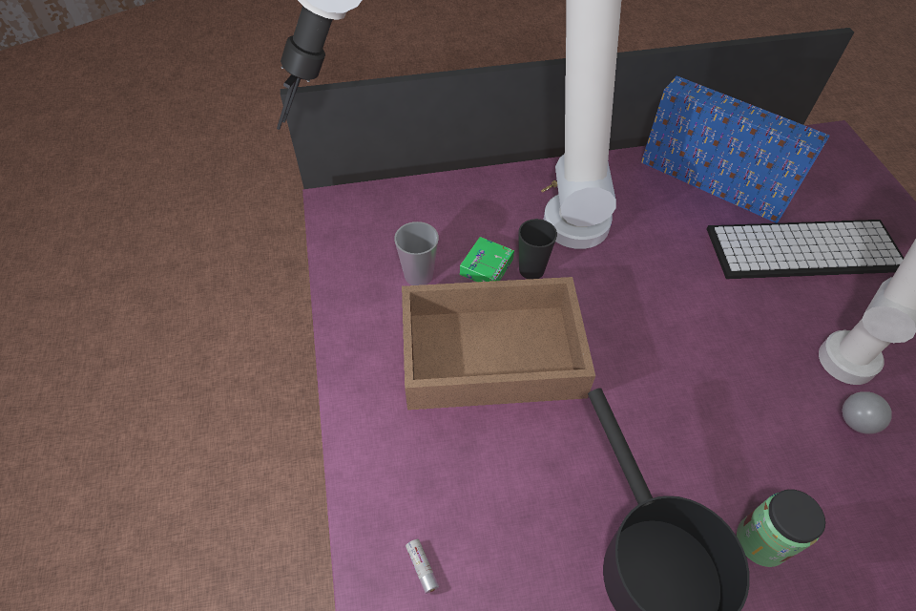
I need to know which of the box at column 487, row 262 and the pot at column 669, row 546 is farther from the camera.
1. the pot 2. the box
Answer: 2.
What distance is the spot at pixel column 525, row 260 from the camera at?
1. 1.9 m 2. 1.2 m
Answer: 2.
Guess how far the cup at column 417, row 242 is from the lens.
1. 1.2 m 2. 0.5 m 3. 0.2 m 4. 2.6 m
Answer: 1.
Estimate the camera's range to the spot at pixel column 752, row 152.
1. 2.5 m 2. 1.8 m 3. 3.6 m 4. 1.2 m
Answer: 4.
Which is further off, the spot at pixel column 212, row 520 or the spot at pixel column 583, row 237?
1. the spot at pixel column 212, row 520 2. the spot at pixel column 583, row 237
Answer: 1.
Can you tell how far the spot at pixel column 212, row 454 is from the camera?
1. 0.2 m 2. 1.7 m 3. 0.9 m 4. 0.4 m
Answer: 2.
How far does the pot at column 669, row 546 sit from the box at column 487, row 262?
1. 0.1 m 2. 0.3 m 3. 0.6 m
Answer: 3.
Estimate the camera's range to the spot at pixel column 251, row 253.
1. 2.1 m 2. 4.6 m 3. 1.5 m 4. 3.2 m
Answer: 1.
